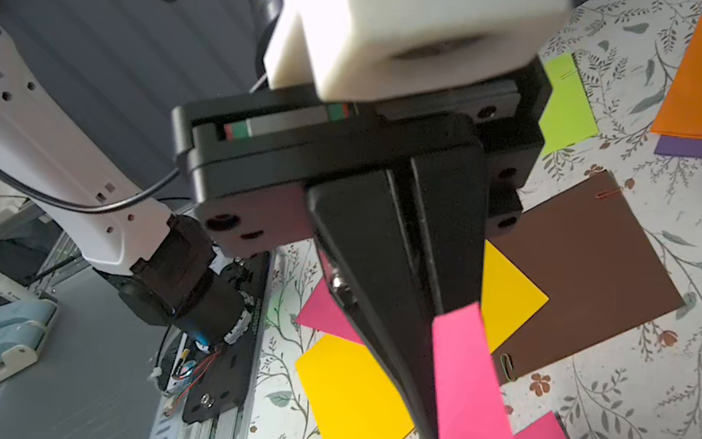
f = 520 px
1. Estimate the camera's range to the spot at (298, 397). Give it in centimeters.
~49.2 centimetres
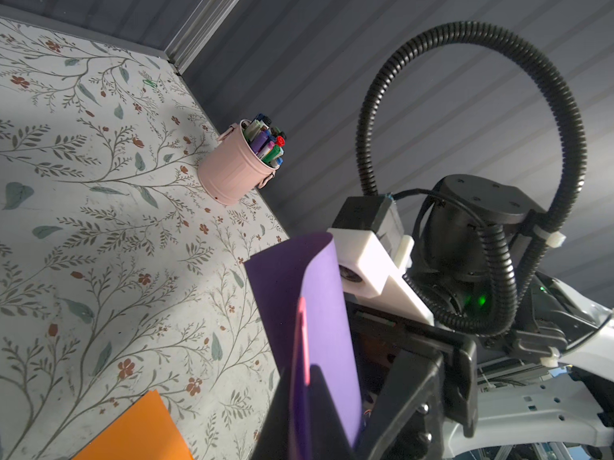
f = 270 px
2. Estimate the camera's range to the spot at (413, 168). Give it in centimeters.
~58.6 centimetres
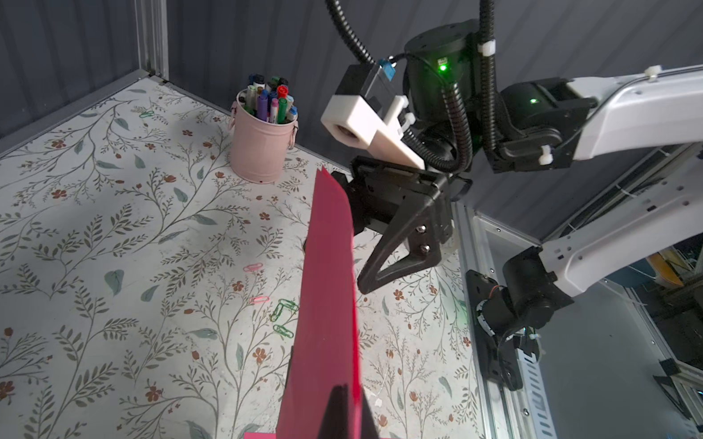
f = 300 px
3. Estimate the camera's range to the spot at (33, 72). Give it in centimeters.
~42.4 centimetres
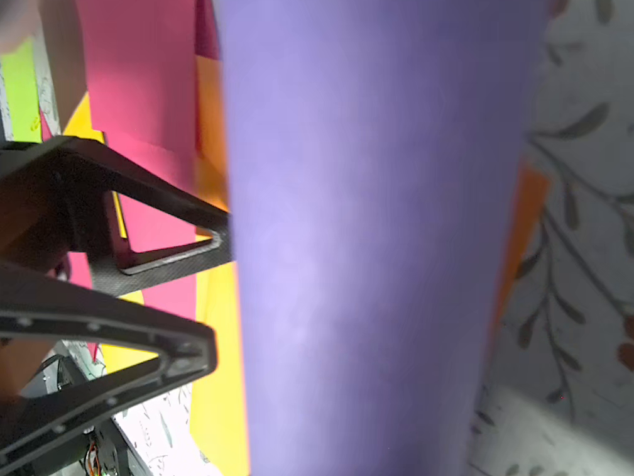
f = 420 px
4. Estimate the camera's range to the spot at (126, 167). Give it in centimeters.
~18.3 centimetres
